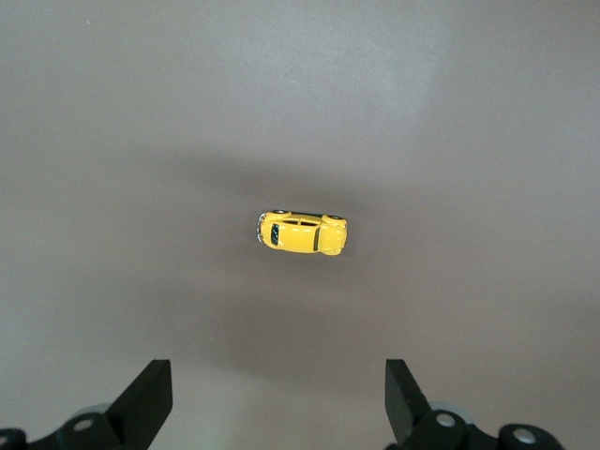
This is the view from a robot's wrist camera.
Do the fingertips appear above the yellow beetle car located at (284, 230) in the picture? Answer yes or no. No
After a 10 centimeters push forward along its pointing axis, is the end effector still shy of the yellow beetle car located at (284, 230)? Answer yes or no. Yes
